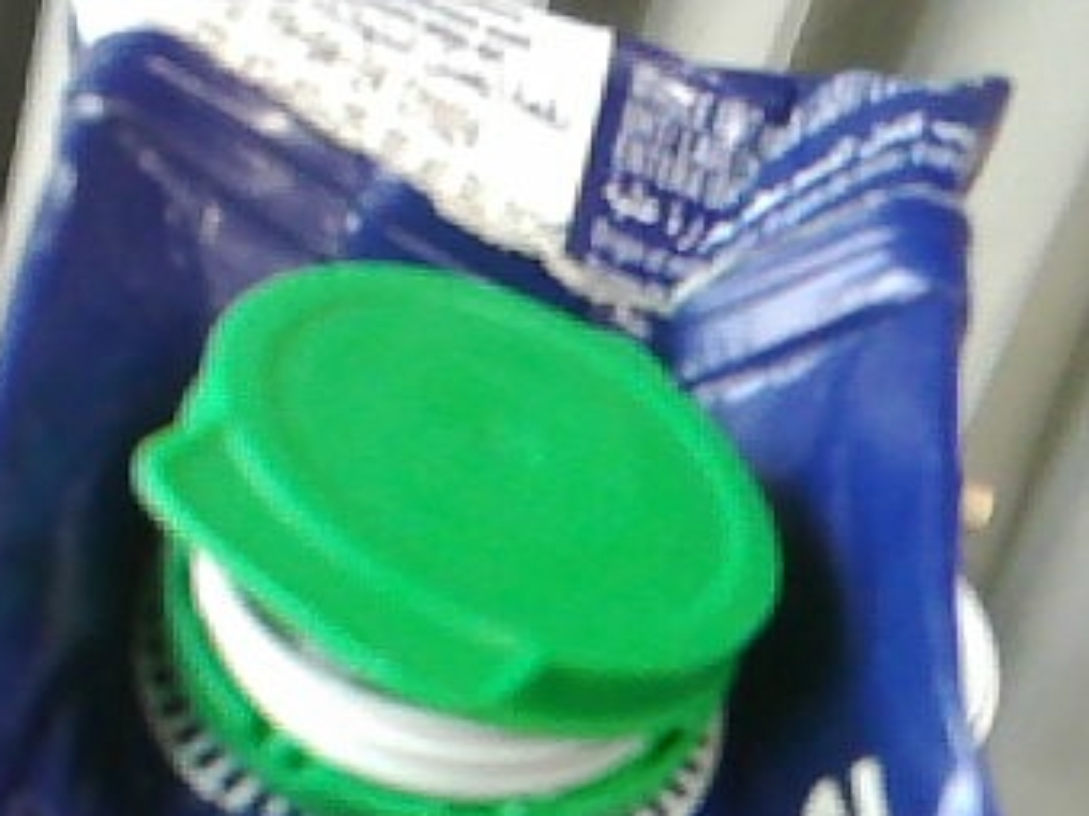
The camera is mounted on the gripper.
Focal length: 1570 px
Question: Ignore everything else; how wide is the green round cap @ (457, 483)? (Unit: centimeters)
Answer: Approximately 2.8 cm.

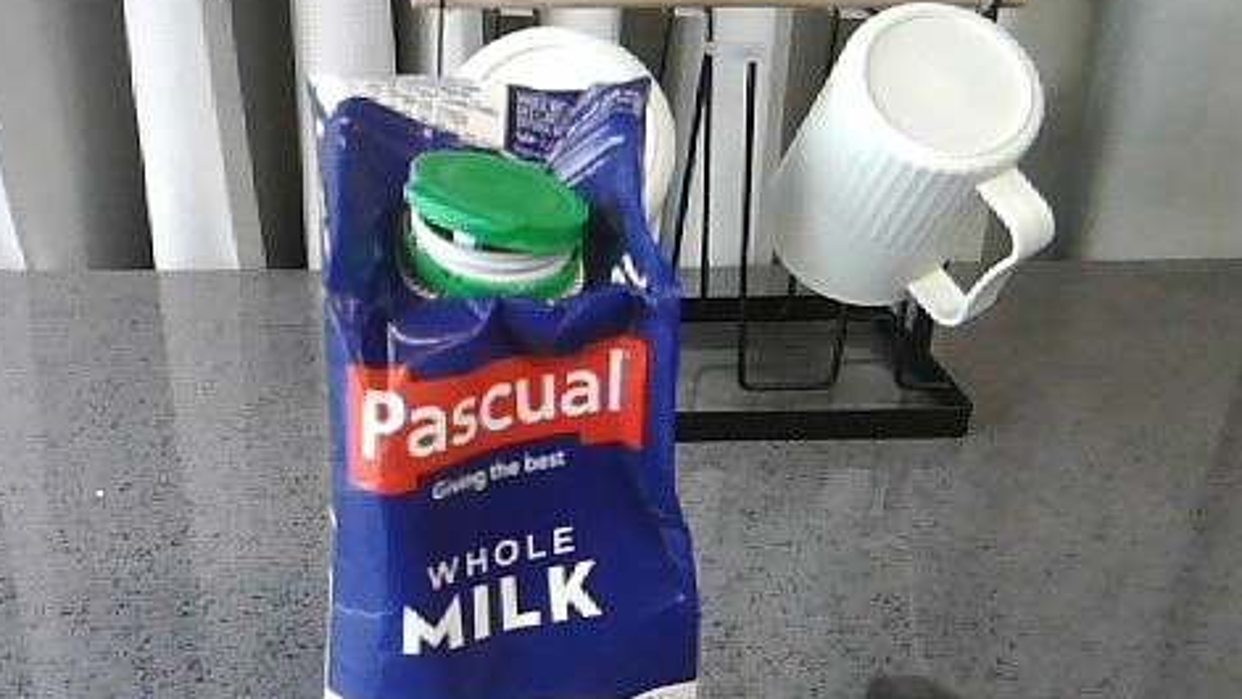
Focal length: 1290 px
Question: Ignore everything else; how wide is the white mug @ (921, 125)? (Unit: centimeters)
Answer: Approximately 9.9 cm.

